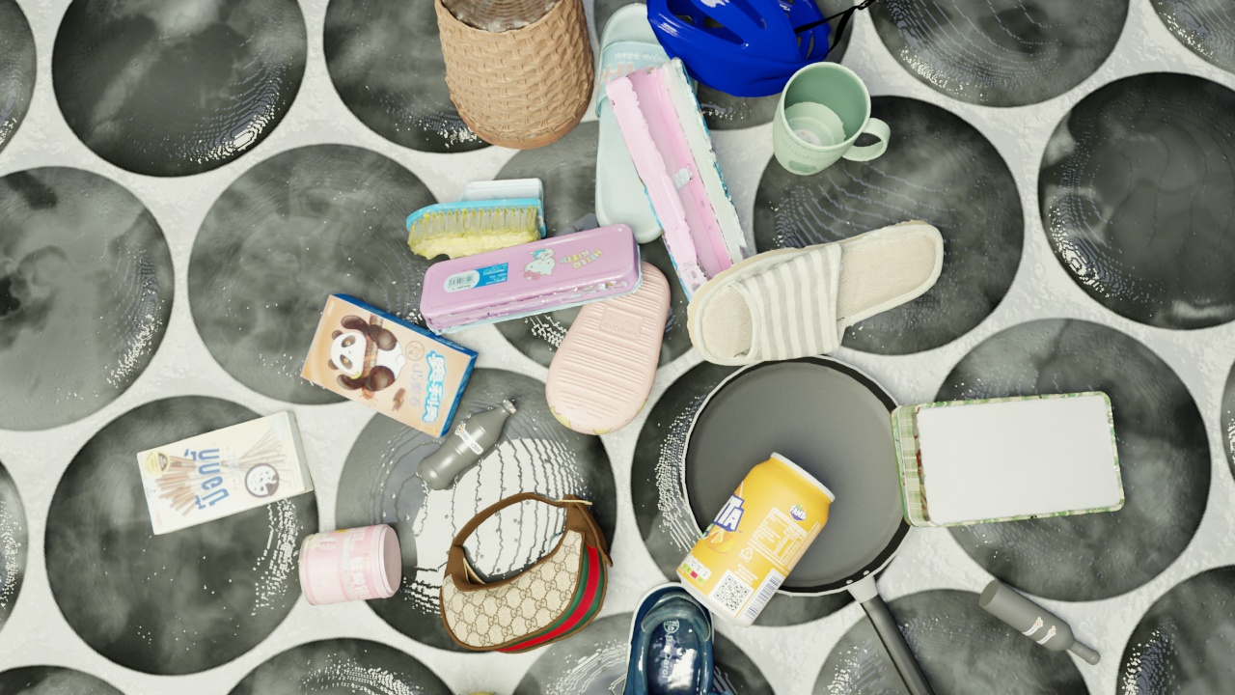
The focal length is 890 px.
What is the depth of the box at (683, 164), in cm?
81.1
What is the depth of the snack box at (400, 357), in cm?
85.5
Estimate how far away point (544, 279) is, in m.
0.825
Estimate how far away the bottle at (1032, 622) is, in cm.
82.1
